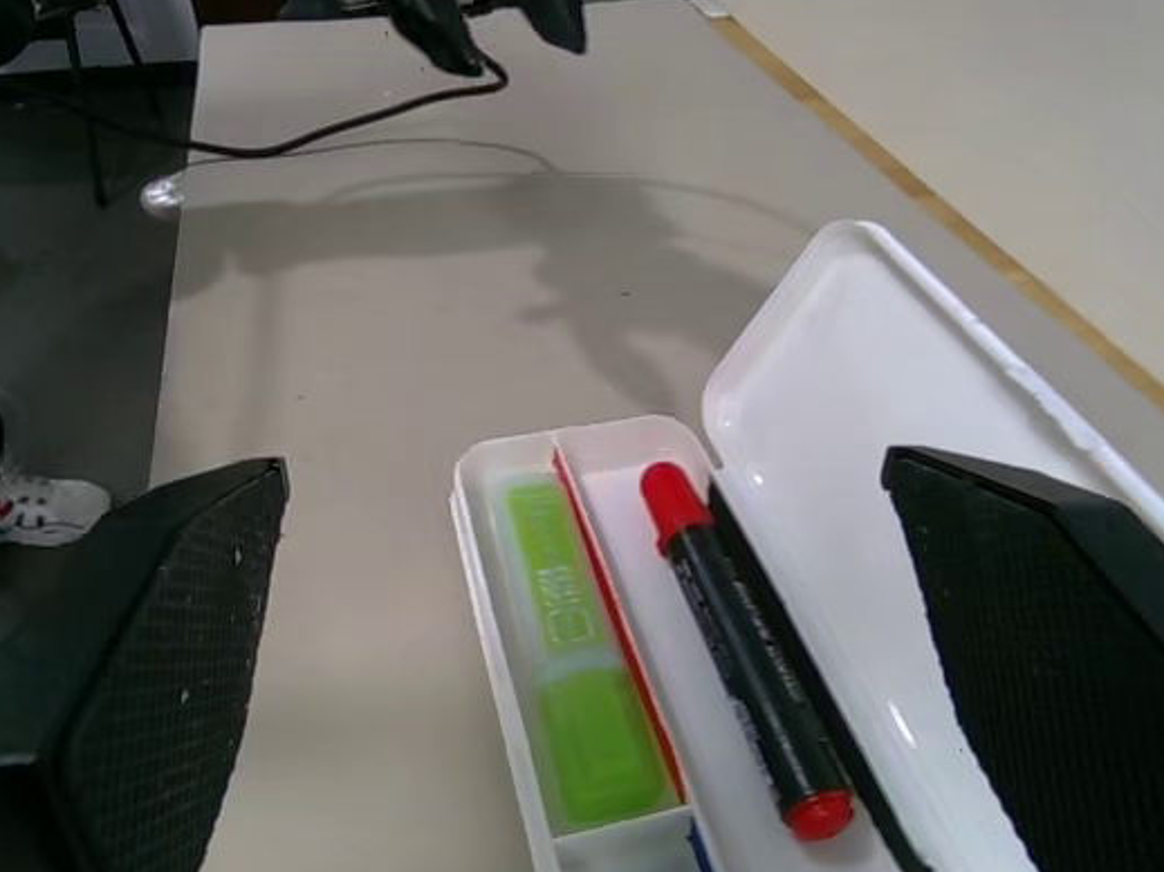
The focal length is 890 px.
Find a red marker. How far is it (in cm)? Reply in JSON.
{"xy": [813, 794], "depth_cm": 21.9}
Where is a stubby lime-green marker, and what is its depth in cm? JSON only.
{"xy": [608, 763], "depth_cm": 23.5}
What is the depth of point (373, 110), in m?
0.54
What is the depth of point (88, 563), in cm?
6.9
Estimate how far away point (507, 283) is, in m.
0.41
